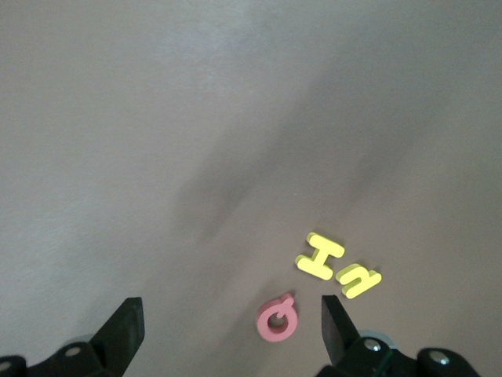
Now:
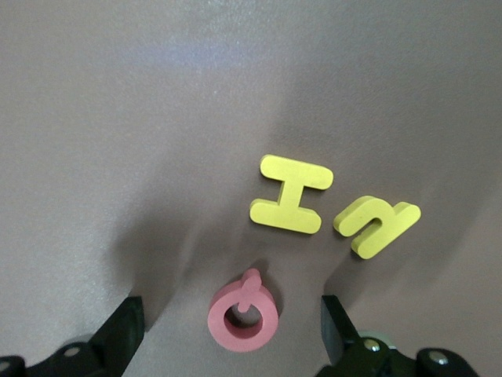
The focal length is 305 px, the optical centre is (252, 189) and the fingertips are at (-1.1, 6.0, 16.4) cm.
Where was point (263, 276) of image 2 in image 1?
[294, 298]
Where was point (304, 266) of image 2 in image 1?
[317, 296]
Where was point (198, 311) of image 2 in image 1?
[250, 314]
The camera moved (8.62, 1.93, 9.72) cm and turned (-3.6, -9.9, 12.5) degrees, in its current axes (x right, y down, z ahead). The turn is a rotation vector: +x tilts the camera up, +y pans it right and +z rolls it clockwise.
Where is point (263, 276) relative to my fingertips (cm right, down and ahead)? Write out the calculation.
In image 1: (294, 298)
Lens distortion: small
Corrected for the turn = (294, 298) rotated by (3.6, 9.9, -12.5) degrees = (369, 264)
Shift in x = 369 - 263 = 106 px
Pixels from centre = 369 - 252 = 117 px
Depth = (focal length * move right - pixels from centre * move ahead) / shift = (305 * 8.62 - 117 * 9.72) / 106 = (2629.1 - 1137.24) / 106 = 1491.86 / 106 = 14.1 cm
Right of the camera = (x - centre x) * depth / focal length = (263 - 252) * 14.1 / 305 = 0.5 cm
Down from the camera = (y - centre y) * depth / focal length = (276 - 189) * 14.1 / 305 = 4.0 cm
From the fingertips = (right, down, depth) - fingertips = (0.5, 4.0, 14.1) - (-1.1, 6.0, 16.4) = (1.6, -2.0, -2.3) cm
Between the fingers? no
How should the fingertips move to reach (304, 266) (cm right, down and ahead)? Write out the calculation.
In image 1: (317, 296)
Lens distortion: small
Corrected for the turn = (317, 296) rotated by (3.6, 9.9, -12.5) degrees = (394, 258)
Shift in x = 394 - 304 = 90 px
Pixels from centre = 394 - 252 = 142 px
Depth = (focal length * move right - pixels from centre * move ahead) / shift = (305 * 8.62 - 142 * 9.72) / 90 = (2629.1 - 1380.24) / 90 = 1248.86 / 90 = 13.9 cm
Right of the camera = (x - centre x) * depth / focal length = (304 - 252) * 13.9 / 305 = 2.4 cm
Down from the camera = (y - centre y) * depth / focal length = (266 - 189) * 13.9 / 305 = 3.5 cm
From the fingertips = (right, down, depth) - fingertips = (2.4, 3.5, 13.9) - (-1.1, 6.0, 16.4) = (3.5, -2.5, -2.5) cm
Between the fingers? no
